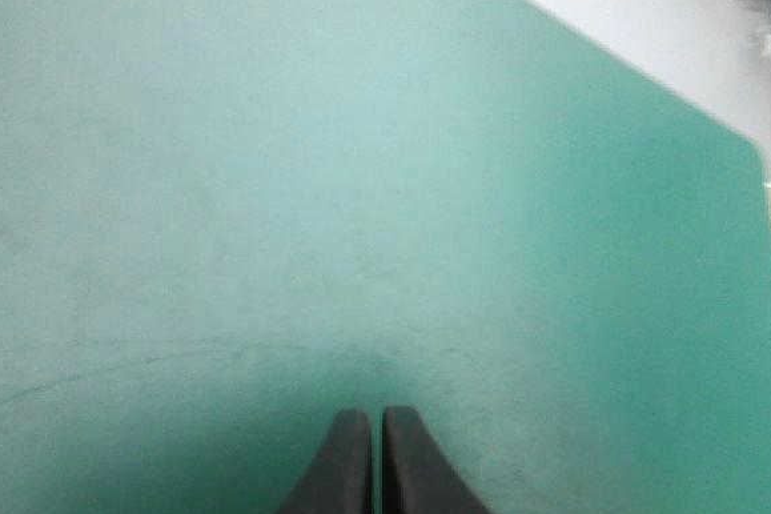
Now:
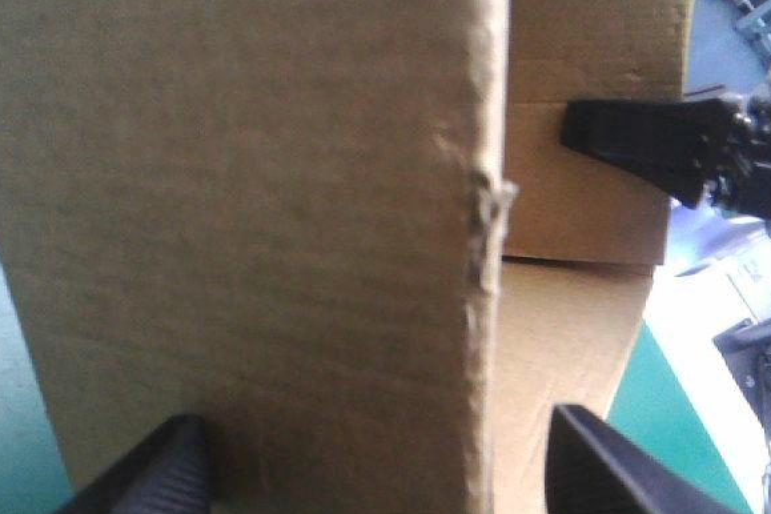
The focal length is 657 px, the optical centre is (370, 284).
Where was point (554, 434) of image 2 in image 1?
on the gripper
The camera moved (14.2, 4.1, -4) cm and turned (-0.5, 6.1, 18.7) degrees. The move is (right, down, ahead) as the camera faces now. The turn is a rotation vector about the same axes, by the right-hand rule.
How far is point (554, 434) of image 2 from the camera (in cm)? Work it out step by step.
In image 1: it moves with the camera, so can't triangulate
Estimated depth ≈ 11.3 cm
